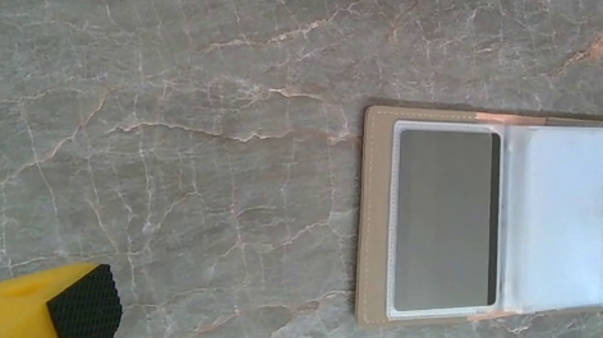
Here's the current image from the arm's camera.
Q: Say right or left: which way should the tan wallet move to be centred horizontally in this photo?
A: Left
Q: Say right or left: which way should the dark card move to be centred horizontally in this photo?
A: Left
